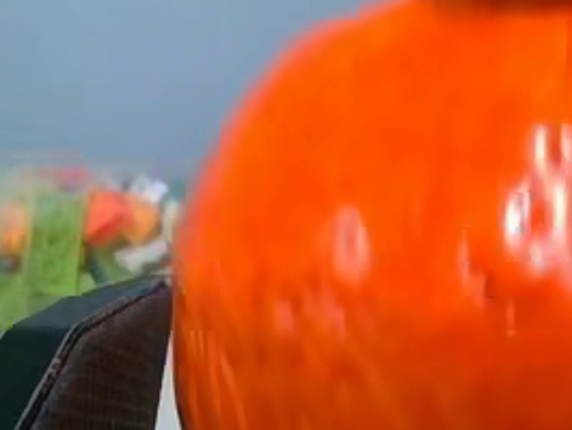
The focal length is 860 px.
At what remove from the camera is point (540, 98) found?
6.2 cm

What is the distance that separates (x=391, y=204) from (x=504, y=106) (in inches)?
0.44

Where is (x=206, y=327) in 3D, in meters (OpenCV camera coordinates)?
(-0.007, 0.010, 0.075)

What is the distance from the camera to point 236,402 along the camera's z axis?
7.1 cm

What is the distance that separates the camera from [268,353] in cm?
6.8

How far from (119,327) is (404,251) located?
1.26 inches

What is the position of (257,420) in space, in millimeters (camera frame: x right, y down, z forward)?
(-2, 17, 69)

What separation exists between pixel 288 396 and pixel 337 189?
0.055 ft

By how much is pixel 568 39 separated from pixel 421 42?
0.039 ft

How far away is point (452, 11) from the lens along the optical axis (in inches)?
2.78

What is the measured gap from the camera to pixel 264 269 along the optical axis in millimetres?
69

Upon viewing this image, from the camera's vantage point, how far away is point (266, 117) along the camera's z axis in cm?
7.6

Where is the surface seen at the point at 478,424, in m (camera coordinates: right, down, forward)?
(0.014, 0.015, 0.059)

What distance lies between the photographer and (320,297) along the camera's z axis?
6.4cm

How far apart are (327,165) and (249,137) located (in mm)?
12

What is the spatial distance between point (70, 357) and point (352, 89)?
0.033 meters

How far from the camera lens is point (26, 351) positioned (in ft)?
0.245

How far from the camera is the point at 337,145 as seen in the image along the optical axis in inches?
2.70
